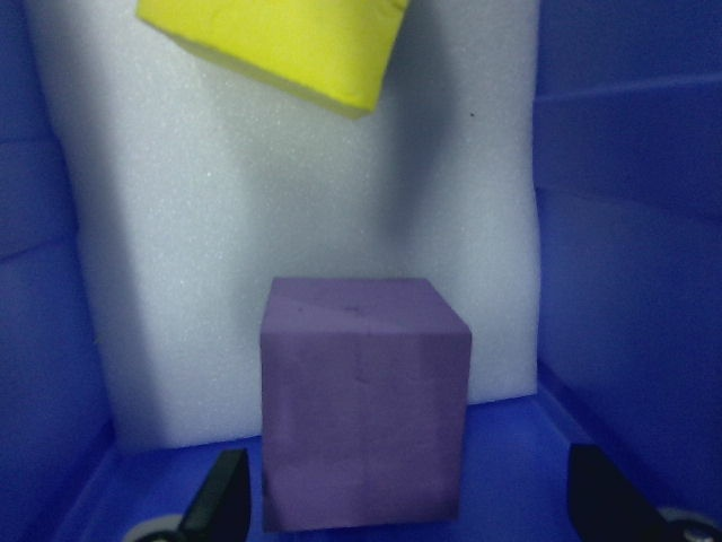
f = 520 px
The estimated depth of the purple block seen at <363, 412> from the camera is 14.8 centimeters.
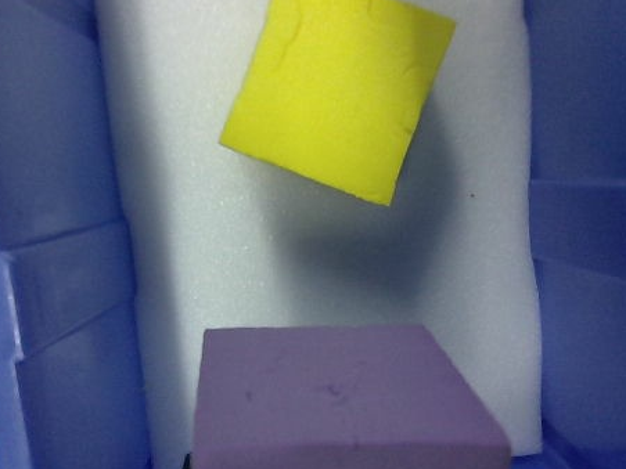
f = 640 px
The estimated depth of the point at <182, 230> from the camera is 27.0 centimeters.
